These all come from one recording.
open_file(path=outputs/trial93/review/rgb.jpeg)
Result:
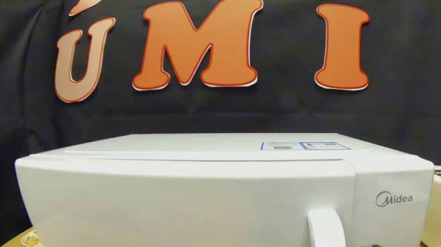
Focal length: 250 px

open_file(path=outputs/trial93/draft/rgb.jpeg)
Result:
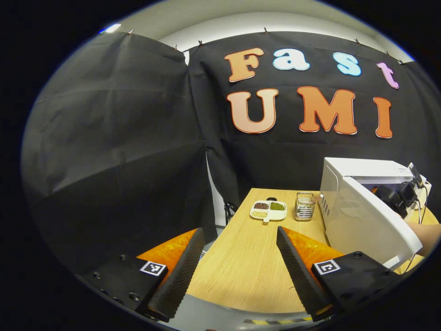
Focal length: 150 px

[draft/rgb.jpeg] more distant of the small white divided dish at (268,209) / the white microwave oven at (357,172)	small white divided dish
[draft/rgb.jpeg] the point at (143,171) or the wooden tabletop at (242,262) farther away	point at (143,171)
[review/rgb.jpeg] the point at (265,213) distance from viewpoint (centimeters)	15.0
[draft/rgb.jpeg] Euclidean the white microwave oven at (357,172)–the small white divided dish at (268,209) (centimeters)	41.3
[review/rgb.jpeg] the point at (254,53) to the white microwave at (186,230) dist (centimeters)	56.6
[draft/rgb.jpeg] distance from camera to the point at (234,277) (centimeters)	27.8
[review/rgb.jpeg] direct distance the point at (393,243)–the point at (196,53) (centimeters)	64.9
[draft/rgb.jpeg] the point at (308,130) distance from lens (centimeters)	69.1
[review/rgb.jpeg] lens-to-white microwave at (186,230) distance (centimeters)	16.4
